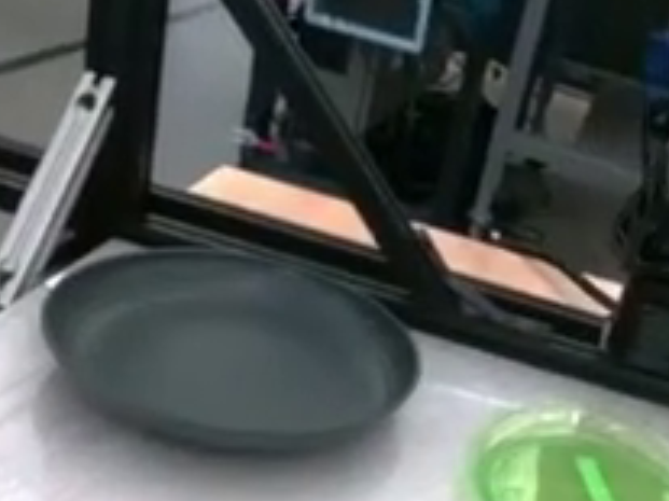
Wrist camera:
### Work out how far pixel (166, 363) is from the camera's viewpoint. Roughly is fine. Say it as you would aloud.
fifty-seven centimetres

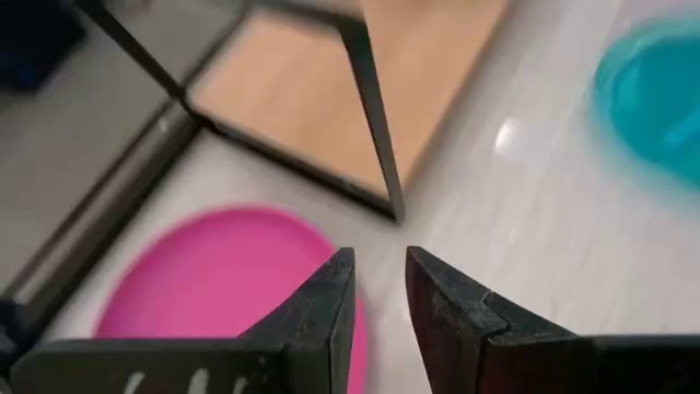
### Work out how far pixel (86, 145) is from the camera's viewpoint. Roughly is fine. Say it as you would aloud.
one hundred forty-eight centimetres

